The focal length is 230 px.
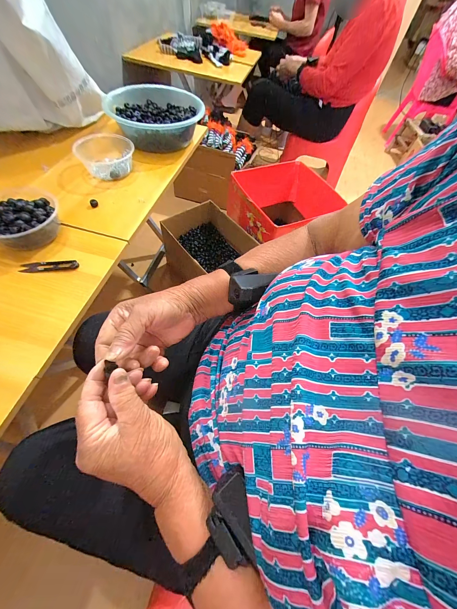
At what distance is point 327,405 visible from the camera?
15.8 cm

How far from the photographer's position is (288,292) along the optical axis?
0.216m

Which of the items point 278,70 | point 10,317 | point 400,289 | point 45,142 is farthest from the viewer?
point 278,70

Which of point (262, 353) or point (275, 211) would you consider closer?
point (262, 353)

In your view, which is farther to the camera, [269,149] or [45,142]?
[269,149]

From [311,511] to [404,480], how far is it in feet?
0.179

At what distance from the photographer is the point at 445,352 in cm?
11.5

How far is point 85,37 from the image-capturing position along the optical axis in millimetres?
1016

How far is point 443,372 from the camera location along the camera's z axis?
11.2 centimetres

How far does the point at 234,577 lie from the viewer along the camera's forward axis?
0.172m

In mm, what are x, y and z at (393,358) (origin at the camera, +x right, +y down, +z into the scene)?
(94, 31, 132)

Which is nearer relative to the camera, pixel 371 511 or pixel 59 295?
pixel 371 511

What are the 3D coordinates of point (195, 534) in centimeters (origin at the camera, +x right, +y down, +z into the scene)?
(-2.6, 18.0, 18.3)

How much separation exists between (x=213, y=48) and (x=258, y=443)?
1.707 m

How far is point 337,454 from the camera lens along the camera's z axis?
134 millimetres

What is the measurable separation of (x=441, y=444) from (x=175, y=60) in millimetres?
1612

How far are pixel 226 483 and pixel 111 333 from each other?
188mm

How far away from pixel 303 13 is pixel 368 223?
221.5 cm

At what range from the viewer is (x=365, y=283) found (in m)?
0.171

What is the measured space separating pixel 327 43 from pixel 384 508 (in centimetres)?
265.7

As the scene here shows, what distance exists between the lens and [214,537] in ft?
0.594

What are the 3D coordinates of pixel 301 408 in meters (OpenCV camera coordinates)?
(0.048, 0.068, 0.154)

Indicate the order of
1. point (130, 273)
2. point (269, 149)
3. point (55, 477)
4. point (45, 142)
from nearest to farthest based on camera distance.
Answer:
1. point (55, 477)
2. point (45, 142)
3. point (130, 273)
4. point (269, 149)
